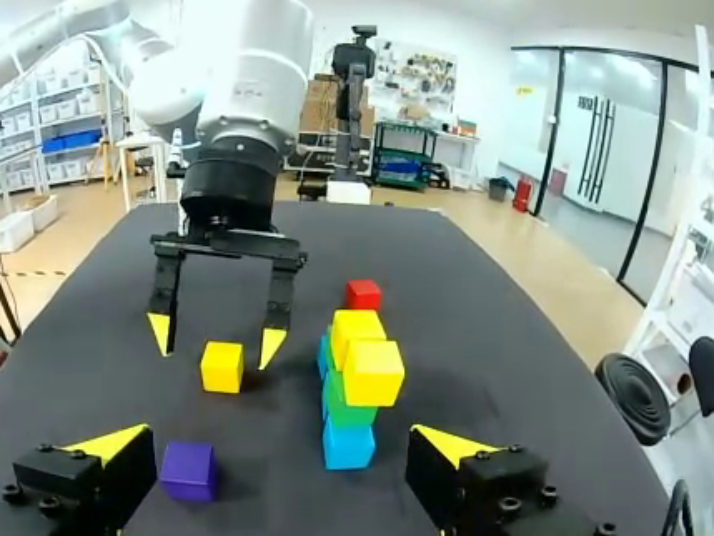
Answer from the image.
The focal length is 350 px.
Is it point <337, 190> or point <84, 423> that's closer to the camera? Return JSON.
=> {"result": "point <84, 423>"}
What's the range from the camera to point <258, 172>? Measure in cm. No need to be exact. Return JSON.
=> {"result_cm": 24}
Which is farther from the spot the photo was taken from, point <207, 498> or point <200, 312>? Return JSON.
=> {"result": "point <200, 312>"}
